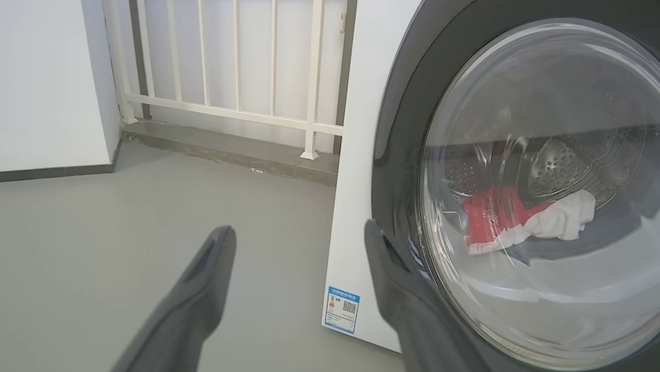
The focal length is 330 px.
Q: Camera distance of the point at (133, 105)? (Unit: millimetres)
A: Approximately 1492 millimetres.
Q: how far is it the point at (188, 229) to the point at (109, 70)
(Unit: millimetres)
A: Estimated: 882 millimetres.
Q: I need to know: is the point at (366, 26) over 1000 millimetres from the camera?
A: no
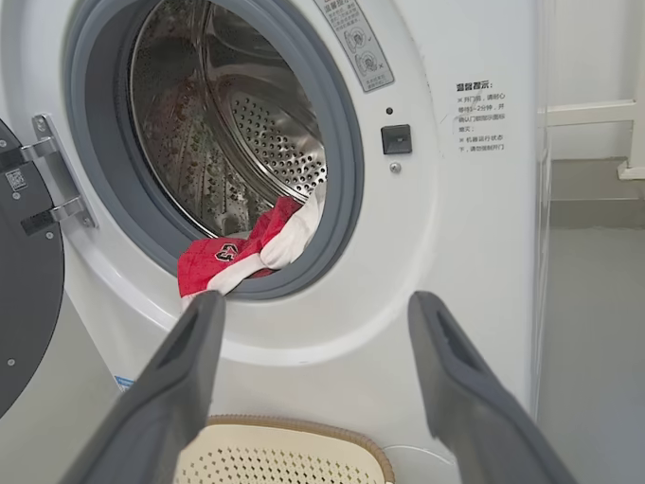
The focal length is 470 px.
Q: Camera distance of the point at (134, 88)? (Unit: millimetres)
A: Approximately 496 millimetres.
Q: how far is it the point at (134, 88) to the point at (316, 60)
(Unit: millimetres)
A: Estimated: 266 millimetres.
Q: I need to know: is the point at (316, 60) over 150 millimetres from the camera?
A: yes
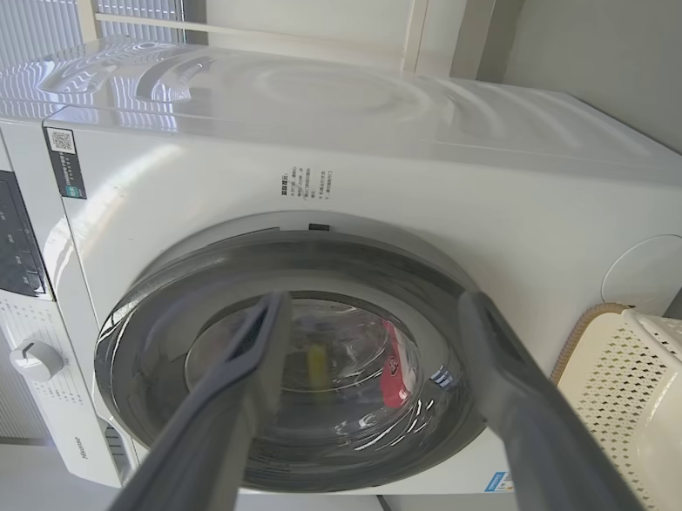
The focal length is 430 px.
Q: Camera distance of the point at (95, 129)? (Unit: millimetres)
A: Approximately 354 millimetres.
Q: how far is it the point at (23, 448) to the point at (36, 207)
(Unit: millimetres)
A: Estimated: 1975 millimetres.
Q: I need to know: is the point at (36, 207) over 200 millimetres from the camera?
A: yes
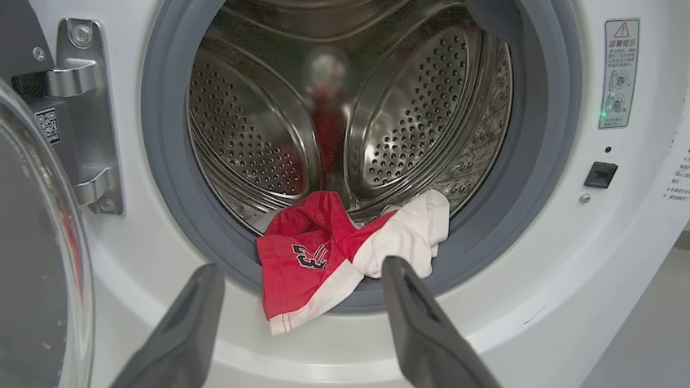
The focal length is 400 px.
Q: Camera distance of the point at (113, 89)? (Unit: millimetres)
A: Approximately 246 millimetres.
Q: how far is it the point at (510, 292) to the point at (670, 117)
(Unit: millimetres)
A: Estimated: 184 millimetres.
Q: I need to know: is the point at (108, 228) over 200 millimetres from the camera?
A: yes
